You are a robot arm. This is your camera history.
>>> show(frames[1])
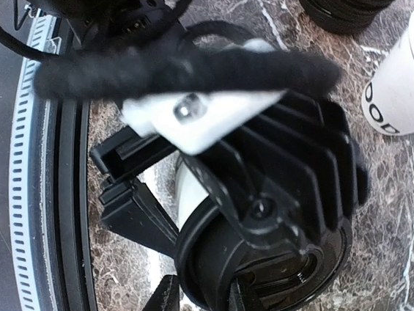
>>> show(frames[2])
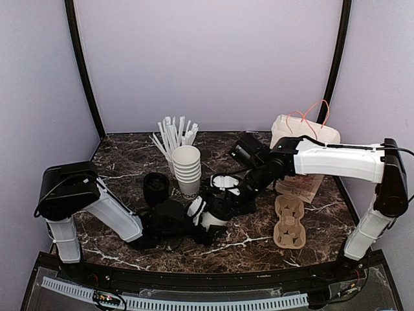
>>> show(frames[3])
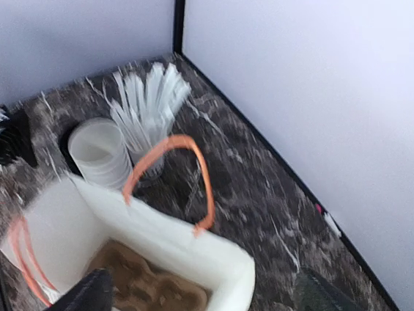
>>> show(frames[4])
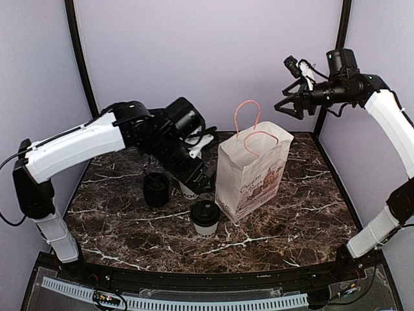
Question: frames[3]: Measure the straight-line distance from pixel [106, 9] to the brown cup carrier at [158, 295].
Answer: ~80.6 cm

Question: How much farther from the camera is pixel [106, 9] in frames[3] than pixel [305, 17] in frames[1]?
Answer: 43.9 cm

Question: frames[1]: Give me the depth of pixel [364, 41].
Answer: ~22.2 cm

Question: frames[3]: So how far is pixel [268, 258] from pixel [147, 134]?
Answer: ~33.7 cm

